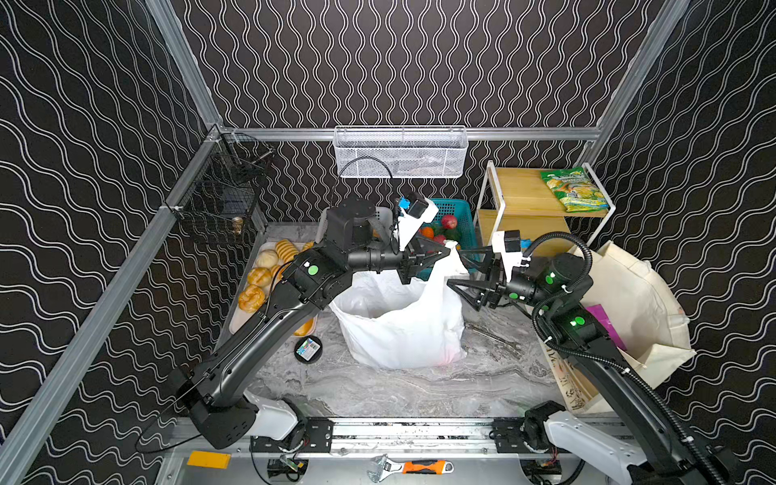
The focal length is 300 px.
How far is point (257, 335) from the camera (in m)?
0.413
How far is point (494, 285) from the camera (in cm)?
54.4
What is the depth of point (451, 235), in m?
1.134
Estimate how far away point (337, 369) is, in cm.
87.1
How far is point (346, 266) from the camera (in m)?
0.464
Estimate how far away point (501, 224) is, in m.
0.829
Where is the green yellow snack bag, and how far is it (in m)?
(577, 192), 0.801 m
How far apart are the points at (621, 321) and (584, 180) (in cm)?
38.9
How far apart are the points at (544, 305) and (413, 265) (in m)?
0.264
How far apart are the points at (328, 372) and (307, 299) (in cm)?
52.1
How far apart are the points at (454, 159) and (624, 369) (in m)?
0.646
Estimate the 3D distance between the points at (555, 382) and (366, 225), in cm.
75.5
